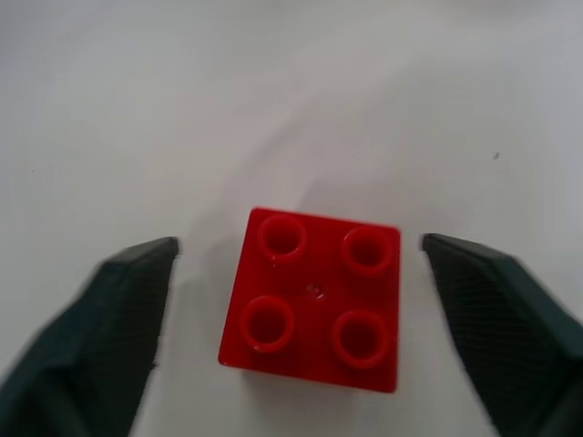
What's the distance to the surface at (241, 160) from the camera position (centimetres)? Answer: 13.5 centimetres.
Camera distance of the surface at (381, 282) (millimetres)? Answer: 86 millimetres.
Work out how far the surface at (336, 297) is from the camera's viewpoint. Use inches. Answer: 3.4 inches.
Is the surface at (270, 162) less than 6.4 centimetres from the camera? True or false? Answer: False.
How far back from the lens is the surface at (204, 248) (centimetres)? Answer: 11.8 centimetres.
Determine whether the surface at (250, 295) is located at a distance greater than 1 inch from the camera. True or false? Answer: True.
